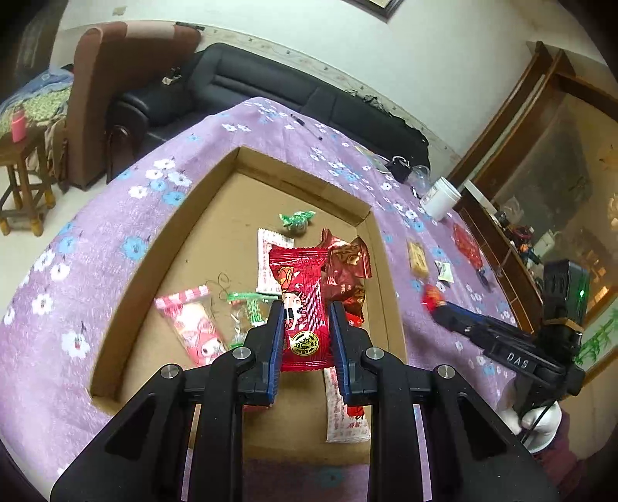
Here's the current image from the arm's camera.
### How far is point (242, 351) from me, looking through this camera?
Approximately 78 mm.

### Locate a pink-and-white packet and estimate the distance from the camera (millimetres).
(191, 326), 129 mm

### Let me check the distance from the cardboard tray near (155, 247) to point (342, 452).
Approximately 195 mm.

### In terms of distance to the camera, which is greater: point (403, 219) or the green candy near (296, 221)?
Point (403, 219).

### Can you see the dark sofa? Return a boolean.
True

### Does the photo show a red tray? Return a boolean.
False

